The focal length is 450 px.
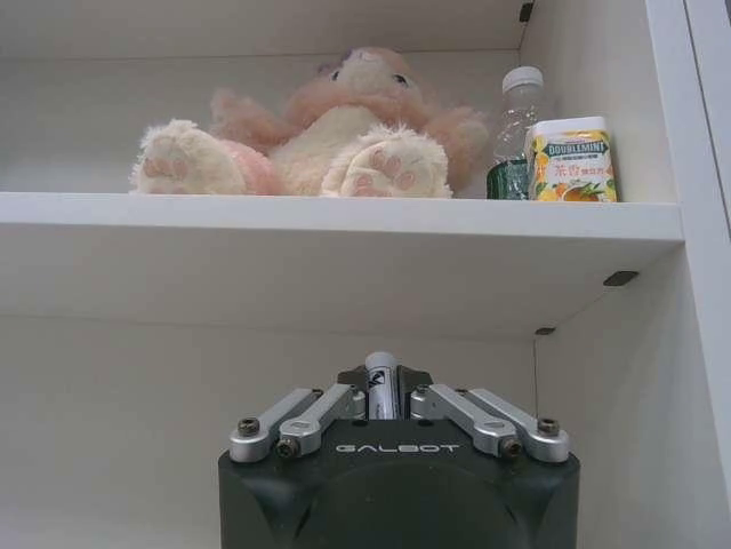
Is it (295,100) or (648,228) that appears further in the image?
(295,100)

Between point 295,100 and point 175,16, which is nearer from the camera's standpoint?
point 295,100

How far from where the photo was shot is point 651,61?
223 mm

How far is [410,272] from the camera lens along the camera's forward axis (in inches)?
10.00

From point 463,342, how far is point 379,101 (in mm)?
229

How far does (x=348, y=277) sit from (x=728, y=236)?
0.599 ft

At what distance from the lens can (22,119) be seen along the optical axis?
0.56 m

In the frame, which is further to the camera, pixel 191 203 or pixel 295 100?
pixel 295 100

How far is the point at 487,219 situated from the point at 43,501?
18.49 inches

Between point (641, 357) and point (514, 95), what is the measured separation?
0.23m

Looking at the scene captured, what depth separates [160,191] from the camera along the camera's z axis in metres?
0.25

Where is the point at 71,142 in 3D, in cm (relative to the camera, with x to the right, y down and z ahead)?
(-35.3, -16.7, 54.0)

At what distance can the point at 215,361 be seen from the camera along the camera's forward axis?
17.18 inches

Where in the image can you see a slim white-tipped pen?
(383, 388)

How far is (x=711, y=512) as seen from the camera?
0.17 m

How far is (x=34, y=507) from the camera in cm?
41.0

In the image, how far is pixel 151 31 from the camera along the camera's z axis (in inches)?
20.73

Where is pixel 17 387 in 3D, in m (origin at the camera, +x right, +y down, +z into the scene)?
(-0.347, 0.109, 0.448)
